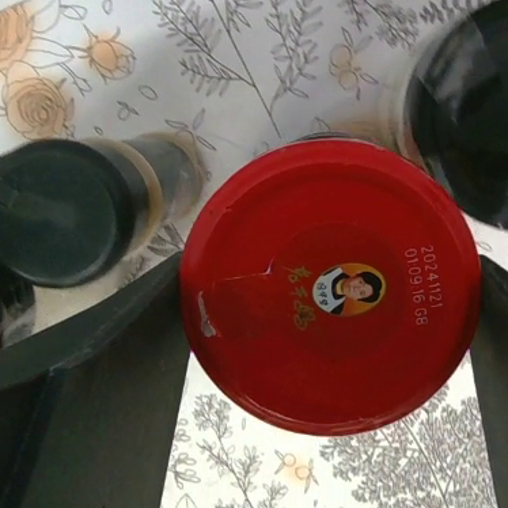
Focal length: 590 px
Q1. I want the one farther from the camera, the small bottle @ (79,197) or the red lid @ (330,262).
A1. The small bottle.

Q2. the red lid @ (330,262) how wide
A2. ~64 millimetres.

